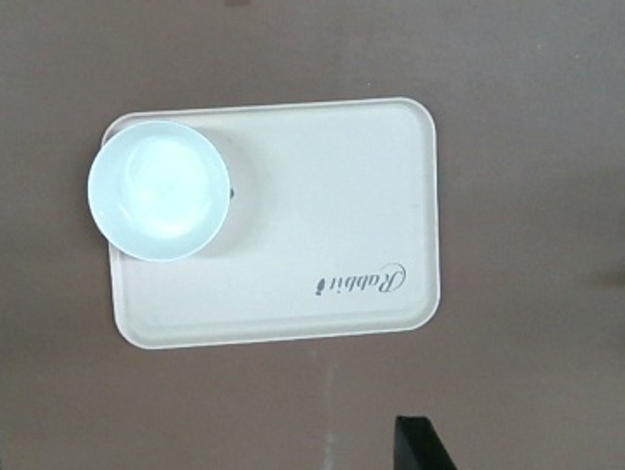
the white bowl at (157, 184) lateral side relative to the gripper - Left.
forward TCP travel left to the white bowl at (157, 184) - 44.0 centimetres.
